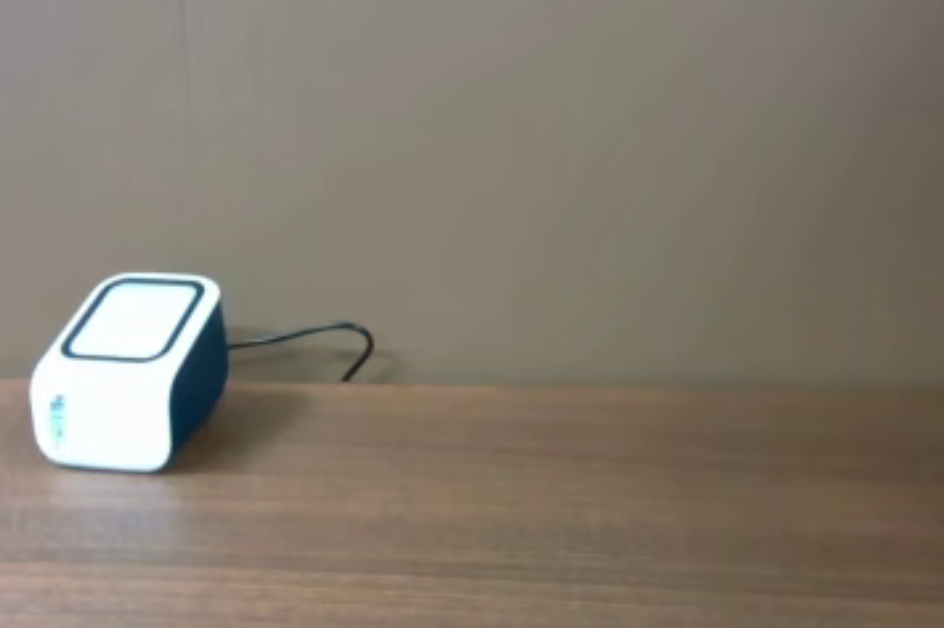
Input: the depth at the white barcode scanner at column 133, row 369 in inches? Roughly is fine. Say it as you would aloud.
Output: twenty inches
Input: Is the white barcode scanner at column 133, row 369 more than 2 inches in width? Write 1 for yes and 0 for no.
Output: 1
